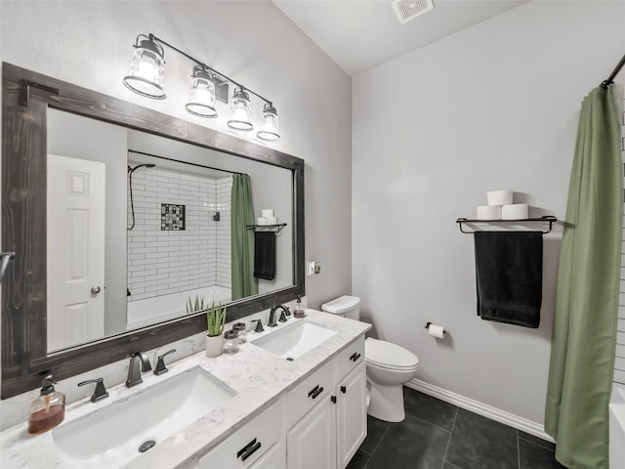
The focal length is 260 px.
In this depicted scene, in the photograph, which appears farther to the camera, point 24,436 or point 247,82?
point 247,82

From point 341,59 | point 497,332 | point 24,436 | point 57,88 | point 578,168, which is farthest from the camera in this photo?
point 341,59

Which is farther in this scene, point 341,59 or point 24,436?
point 341,59

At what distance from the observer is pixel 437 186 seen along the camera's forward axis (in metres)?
2.08

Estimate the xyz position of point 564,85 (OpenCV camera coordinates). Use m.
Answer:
(1.59, -0.94, 1.61)

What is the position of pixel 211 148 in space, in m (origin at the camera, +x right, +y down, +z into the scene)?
(-0.53, -0.45, 1.34)

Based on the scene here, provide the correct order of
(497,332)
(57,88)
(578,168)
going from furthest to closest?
(497,332) > (578,168) > (57,88)

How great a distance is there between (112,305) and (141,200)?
1.46 feet

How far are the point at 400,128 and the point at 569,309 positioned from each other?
5.63 ft

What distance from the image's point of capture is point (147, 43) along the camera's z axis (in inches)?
39.3

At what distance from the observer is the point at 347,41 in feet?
6.78

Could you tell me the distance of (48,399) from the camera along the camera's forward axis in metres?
0.76

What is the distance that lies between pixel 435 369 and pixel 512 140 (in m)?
1.84

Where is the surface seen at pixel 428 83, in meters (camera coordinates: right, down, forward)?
(0.96, -1.25, 2.12)

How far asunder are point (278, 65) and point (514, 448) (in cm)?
293

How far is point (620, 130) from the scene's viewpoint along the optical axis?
134 centimetres

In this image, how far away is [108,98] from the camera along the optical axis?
97 cm

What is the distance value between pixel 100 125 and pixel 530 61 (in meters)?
2.51

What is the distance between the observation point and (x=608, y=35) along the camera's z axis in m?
1.50

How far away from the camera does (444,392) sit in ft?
6.79

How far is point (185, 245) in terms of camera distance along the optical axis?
1.29 metres

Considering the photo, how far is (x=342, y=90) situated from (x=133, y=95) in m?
1.86

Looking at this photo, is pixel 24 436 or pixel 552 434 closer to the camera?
pixel 24 436
